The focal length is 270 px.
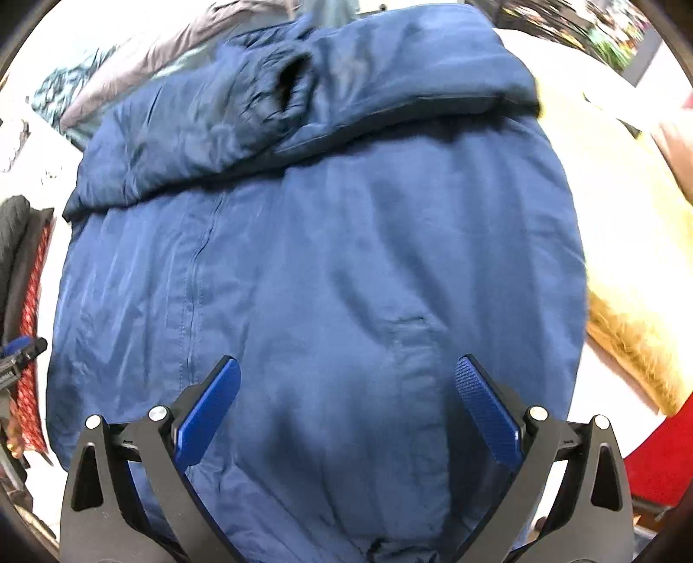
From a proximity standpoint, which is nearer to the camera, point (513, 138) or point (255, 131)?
point (513, 138)

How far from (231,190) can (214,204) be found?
0.82 inches

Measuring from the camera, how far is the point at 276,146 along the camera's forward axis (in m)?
0.199

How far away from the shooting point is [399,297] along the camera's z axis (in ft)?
0.514

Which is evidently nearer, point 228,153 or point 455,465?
point 455,465

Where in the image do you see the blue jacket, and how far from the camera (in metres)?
(324, 259), 0.176 metres

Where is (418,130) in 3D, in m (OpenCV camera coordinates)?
(0.052, -0.106, 0.161)

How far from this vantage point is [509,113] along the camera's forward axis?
13.4cm

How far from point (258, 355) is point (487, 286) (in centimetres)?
14.9

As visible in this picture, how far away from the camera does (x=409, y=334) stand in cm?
15.1

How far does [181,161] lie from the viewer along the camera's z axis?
224 millimetres

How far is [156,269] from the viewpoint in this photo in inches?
8.02

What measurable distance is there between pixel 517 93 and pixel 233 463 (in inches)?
13.01

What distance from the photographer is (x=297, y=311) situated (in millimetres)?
172

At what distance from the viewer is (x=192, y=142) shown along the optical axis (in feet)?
0.725

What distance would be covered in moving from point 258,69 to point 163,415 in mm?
272

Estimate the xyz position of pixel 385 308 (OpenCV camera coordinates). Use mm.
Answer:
(24, 17, 159)
